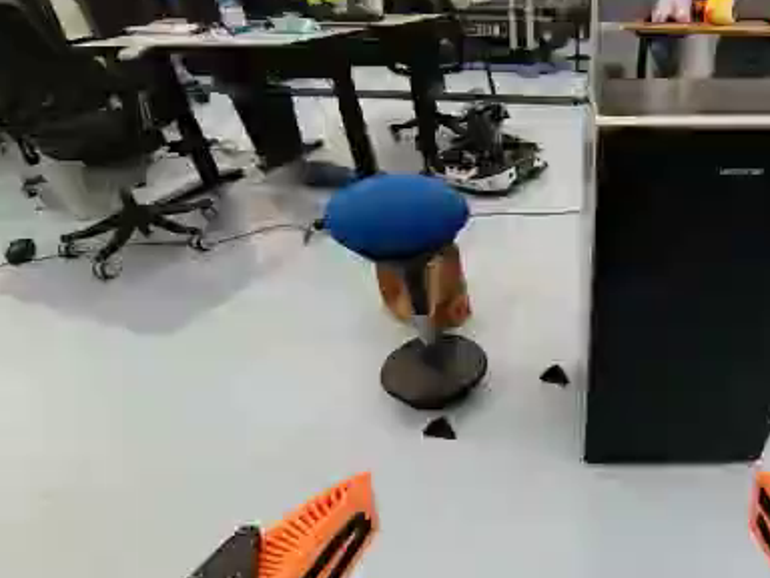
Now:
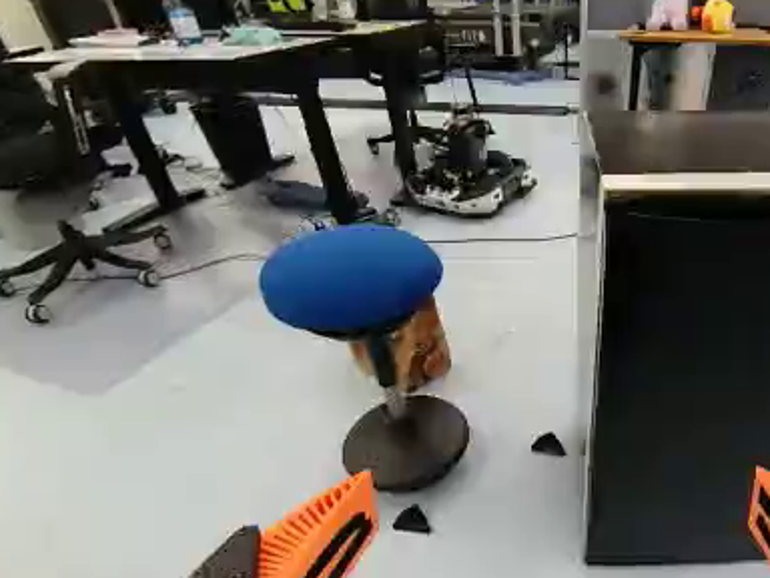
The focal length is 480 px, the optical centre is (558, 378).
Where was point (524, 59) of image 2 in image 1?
[537, 52]
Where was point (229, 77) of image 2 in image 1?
[275, 63]
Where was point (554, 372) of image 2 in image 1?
[561, 321]
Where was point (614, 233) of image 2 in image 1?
[602, 159]
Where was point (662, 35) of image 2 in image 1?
[667, 26]
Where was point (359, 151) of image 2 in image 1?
[383, 137]
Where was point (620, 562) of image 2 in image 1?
[616, 461]
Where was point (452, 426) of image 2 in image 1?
[473, 355]
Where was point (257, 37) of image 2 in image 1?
[298, 26]
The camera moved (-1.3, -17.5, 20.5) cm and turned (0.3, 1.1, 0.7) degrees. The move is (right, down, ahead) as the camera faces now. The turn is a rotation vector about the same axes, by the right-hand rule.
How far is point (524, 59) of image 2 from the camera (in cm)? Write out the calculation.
In image 1: (537, 52)
Lens distortion: small
Corrected for the turn = (537, 52) rotated by (-0.3, -1.1, -0.7) degrees = (524, 56)
Disparity in y = 56 - 59 = -3 px, too small to triangulate
Depth ~ 484.0 cm
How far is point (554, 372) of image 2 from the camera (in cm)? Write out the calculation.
In image 1: (561, 321)
Lens distortion: small
Corrected for the turn = (561, 321) rotated by (-0.3, -1.1, -0.7) degrees = (551, 324)
Disparity in y = 324 - 372 = -48 px
Pixels from centre = 324 - 378 = -54 px
Depth = (focal length * move down - pixels from centre * move ahead) / disparity = (480 * (-17.5) - (-54) * 20.5) / (-48) = (-8400 - (-1107)) / (-48) = -7293 / (-48) = 151.9 cm
